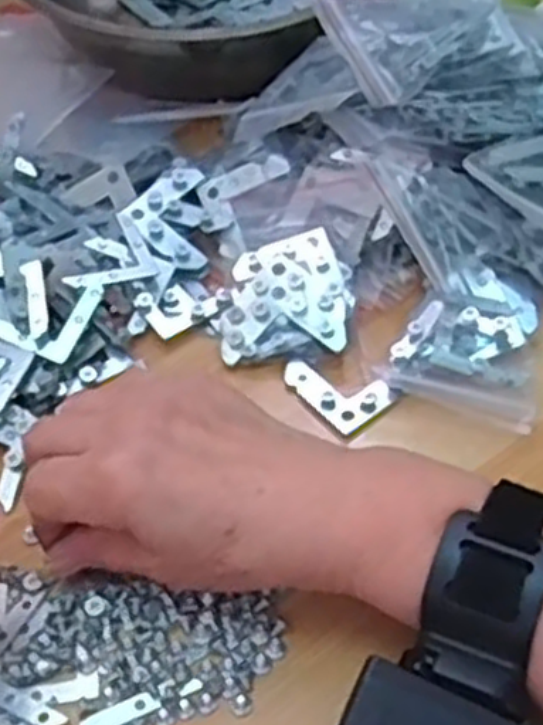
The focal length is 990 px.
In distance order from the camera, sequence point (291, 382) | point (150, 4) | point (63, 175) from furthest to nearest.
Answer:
1. point (150, 4)
2. point (63, 175)
3. point (291, 382)

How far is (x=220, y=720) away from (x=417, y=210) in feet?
0.749

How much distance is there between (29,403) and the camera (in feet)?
1.369

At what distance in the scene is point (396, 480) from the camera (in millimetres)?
315

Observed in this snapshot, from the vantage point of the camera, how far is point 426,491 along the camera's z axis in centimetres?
31.3

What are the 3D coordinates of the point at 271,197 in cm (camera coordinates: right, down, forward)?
(0.0, -8.0, 48.3)

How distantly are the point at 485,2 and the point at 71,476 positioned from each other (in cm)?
30.2

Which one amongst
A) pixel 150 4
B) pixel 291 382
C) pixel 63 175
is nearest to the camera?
pixel 291 382

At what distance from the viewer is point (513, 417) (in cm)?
40.4

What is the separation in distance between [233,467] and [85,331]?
146mm

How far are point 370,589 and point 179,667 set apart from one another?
3.13 inches

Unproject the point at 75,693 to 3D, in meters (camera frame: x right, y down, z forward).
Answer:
(-0.067, 0.114, 0.342)

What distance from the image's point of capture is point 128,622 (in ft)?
1.168

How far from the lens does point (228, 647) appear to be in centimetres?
34.9

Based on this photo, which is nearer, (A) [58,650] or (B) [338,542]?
(B) [338,542]

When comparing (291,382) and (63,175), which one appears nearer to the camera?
(291,382)

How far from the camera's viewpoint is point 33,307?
43.0 centimetres

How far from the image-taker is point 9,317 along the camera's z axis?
434 millimetres

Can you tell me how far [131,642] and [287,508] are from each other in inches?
3.30

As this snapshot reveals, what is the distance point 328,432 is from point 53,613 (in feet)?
0.430

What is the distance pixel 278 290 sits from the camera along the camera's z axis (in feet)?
1.456

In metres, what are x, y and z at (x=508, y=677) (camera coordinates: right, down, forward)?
(0.073, 0.097, 0.298)

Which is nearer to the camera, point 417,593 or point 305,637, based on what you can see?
point 417,593
